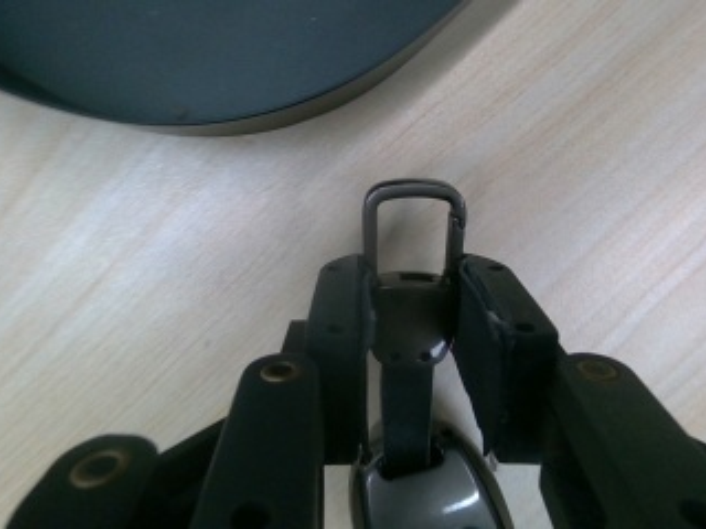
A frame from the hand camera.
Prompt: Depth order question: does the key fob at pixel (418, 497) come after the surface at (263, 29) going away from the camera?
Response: No

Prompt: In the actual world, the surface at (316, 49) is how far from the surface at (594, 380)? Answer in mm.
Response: I'd say 95 mm.

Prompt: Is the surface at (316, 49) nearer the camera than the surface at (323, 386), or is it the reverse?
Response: The surface at (323, 386) is closer.

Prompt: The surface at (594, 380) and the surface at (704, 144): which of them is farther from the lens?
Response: Probably the surface at (704, 144).

